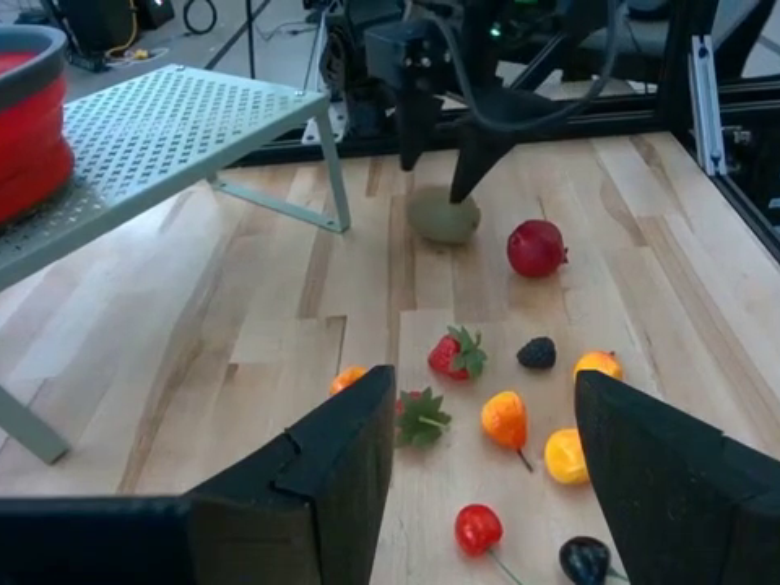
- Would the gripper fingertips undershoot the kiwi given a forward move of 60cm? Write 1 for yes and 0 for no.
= 0
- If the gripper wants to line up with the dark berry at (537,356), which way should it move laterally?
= right
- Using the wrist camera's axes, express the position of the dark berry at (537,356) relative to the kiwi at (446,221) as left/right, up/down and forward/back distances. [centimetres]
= right by 6.1 / down by 10.8 / back by 10.3
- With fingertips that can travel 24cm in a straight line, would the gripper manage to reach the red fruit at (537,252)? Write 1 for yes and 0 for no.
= 0
